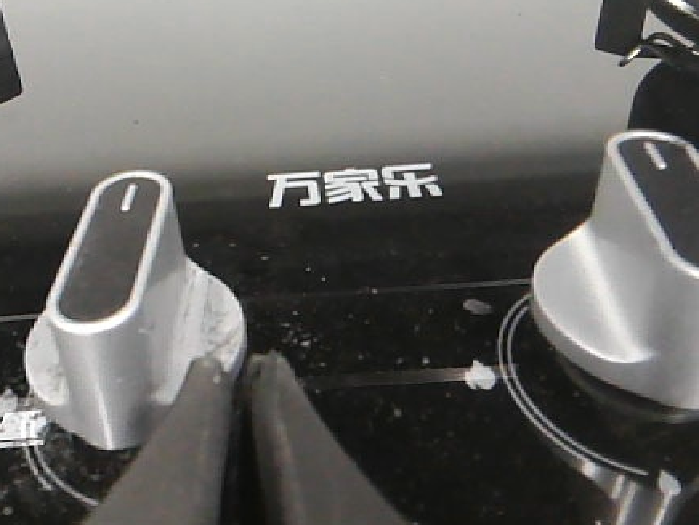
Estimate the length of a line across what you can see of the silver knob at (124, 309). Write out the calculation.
Actual size ≈ 4.0 cm
Edge pixels: (25, 366), (199, 268)
Size in the image = √((199 − 25)² + (366 − 268)²) = 200 px
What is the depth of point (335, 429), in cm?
15.7
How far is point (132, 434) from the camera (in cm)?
14.6
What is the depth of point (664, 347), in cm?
14.0
